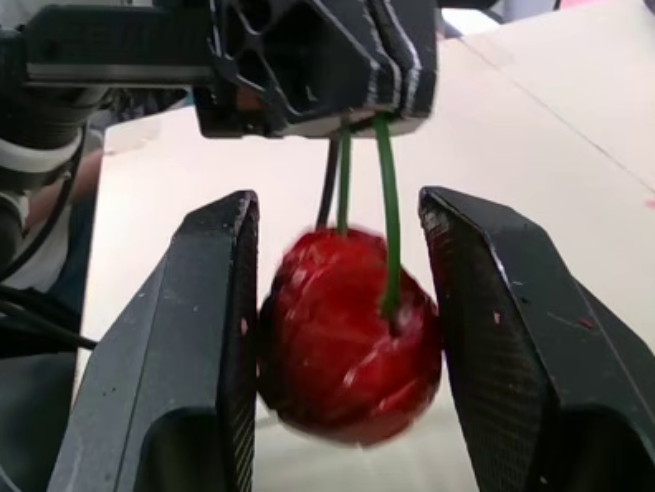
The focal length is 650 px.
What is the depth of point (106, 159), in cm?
65.3
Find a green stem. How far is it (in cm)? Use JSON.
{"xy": [391, 299], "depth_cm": 8.5}
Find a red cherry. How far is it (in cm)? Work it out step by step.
Pixel: (351, 376)
Endpoints: (349, 231), (349, 443)
Span in the image = 443 − 231 = 212 px
Real span ≈ 2.9 cm
Distance = focal length × real span ÷ span in the image = 650 × 2.9 ÷ 212 = 8.9 cm
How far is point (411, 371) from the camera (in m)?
0.082
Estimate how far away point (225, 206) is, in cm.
7.6
